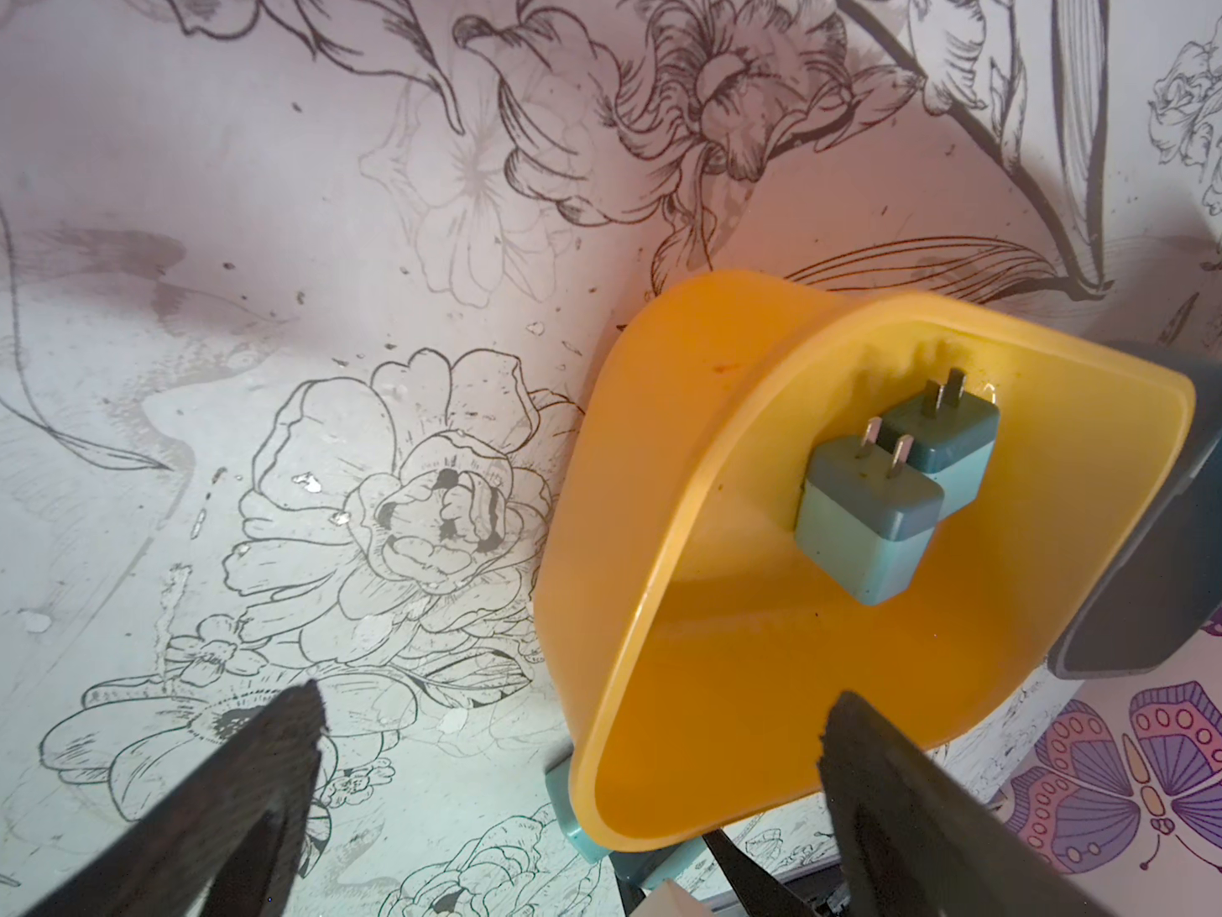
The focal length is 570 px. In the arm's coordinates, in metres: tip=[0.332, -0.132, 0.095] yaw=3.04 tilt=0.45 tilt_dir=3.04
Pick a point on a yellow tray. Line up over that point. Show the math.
Yellow tray: pixel (711, 695)
Where the gripper would land: (449, 466)
Gap right in the image ~ 0.081 m
Gap up in the image ~ -0.100 m
Image right, in the arm's axes = (cos(yaw), sin(yaw)) = (cos(3.04), sin(3.04)) = (-0.995, 0.101)
Image up, in the arm's axes = (-sin(yaw), cos(yaw)) = (-0.101, -0.995)
Move = gap right * image right + gap up * image up = 0.081 * (-0.995, 0.101) + (-0.100) * (-0.101, -0.995) = (-0.070, 0.108) m
New position = tip + move = (0.332, -0.132) + (-0.070, 0.108) = (0.262, -0.024) m
Distance to move = sqrt((-0.070)**2 + 0.108**2) = 0.129 m
Lined up to begin with (within 0.02 m)? 0.129 >= 0.02, so no
